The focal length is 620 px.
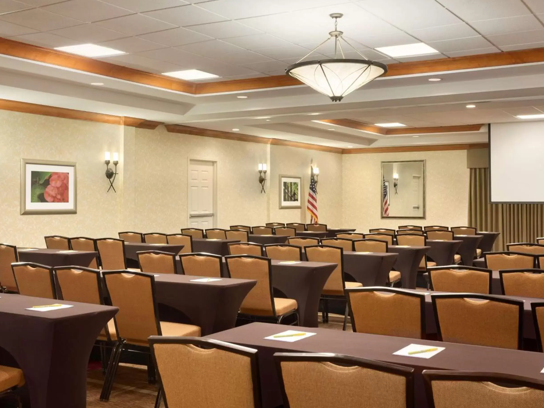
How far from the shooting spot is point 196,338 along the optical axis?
2180 millimetres

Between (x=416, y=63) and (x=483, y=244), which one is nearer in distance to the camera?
(x=416, y=63)

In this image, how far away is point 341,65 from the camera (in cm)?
576

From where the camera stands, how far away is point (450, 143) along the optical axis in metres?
16.0

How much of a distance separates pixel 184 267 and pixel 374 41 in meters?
3.19

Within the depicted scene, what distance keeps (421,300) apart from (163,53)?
16.9 ft

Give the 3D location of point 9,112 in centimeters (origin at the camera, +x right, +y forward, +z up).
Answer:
(-385, 924, 134)

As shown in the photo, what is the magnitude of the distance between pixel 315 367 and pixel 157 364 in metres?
0.68

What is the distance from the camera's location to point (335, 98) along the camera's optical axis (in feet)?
21.0

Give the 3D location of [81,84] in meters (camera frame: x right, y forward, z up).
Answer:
(-2.61, 8.62, 1.64)

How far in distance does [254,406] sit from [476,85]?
690 centimetres

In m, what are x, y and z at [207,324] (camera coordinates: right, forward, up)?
(-0.45, 4.39, -0.84)

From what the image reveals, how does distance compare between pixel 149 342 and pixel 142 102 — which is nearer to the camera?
pixel 149 342

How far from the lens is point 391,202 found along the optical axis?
678 inches

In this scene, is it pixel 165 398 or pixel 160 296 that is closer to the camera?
pixel 165 398

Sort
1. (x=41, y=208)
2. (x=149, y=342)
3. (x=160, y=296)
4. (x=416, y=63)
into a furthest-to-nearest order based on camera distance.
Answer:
(x=41, y=208) → (x=416, y=63) → (x=160, y=296) → (x=149, y=342)

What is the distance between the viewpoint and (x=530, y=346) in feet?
11.8

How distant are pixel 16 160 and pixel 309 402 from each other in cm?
843

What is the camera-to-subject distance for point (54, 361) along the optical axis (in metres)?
3.12

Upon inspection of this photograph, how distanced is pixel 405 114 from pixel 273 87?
158 inches

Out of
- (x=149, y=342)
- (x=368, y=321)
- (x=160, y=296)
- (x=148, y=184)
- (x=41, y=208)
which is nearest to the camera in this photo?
(x=149, y=342)

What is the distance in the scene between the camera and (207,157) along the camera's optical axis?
1295 cm

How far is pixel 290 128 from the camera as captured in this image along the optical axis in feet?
43.4
